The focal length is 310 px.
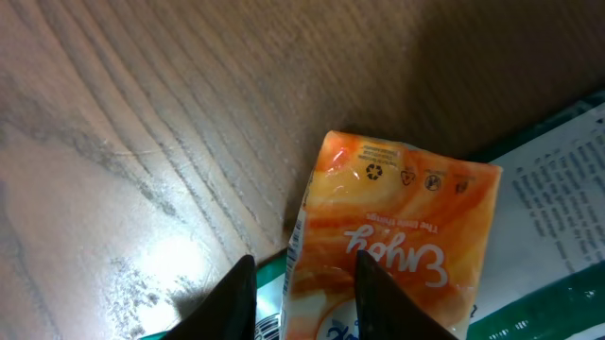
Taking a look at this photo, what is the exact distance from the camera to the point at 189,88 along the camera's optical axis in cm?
11.4

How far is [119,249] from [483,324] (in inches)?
5.54

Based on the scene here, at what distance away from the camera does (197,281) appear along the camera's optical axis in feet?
0.40

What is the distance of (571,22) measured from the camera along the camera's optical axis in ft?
0.37

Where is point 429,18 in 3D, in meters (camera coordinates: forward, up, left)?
(0.112, 0.055, -0.048)

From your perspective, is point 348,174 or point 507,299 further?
point 507,299

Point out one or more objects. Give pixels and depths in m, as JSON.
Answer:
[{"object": "orange packet", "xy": [397, 227], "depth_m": 0.085}]

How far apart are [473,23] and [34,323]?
8.12 inches

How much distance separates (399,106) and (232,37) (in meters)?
0.07

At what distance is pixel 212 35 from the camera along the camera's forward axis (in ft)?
0.37

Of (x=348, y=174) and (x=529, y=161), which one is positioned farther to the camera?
(x=529, y=161)

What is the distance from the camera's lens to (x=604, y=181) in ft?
0.35

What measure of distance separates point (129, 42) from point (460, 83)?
0.407 ft

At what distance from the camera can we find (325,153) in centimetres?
9.0

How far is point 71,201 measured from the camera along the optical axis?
0.386 ft

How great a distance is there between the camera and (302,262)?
3.44 inches

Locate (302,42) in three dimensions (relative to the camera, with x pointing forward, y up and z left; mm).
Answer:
(113, 47, -1)
